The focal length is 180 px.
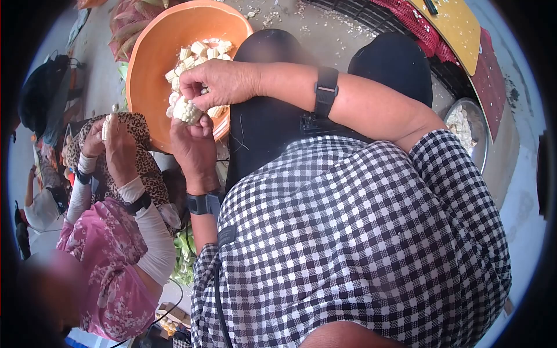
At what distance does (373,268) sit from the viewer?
115 mm

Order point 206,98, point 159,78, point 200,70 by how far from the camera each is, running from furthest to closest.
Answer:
point 159,78, point 206,98, point 200,70

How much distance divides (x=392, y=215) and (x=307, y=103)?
0.528ft

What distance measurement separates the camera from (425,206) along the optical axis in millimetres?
112

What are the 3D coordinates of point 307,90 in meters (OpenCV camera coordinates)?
(0.034, -0.101, 0.194)

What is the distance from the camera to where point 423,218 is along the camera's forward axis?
11.0 cm

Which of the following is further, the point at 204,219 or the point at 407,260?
the point at 204,219

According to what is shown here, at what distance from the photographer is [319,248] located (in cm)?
15.3

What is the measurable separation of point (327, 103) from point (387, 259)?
7.10 inches

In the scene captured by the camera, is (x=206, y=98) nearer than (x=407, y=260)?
No

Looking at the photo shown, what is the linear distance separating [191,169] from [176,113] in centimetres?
9.5

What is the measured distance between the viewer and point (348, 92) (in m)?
0.18

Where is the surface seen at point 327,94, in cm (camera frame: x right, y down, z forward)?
(5.8, -9.6, 18.9)

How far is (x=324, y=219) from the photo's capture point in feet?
0.56

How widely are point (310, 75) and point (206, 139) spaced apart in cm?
20.4

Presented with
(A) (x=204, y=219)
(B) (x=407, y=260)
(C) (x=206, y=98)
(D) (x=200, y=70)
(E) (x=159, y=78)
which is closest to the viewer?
(B) (x=407, y=260)

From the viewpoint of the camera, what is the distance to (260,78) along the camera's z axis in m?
0.19

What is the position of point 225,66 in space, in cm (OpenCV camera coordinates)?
(-6.8, -13.8, 18.7)

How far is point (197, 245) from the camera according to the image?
30.5 cm

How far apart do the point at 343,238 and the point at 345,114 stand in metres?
0.14

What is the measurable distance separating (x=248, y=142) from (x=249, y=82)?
0.12 metres

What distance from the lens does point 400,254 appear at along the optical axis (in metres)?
0.11

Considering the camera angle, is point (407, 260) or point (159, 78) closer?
point (407, 260)
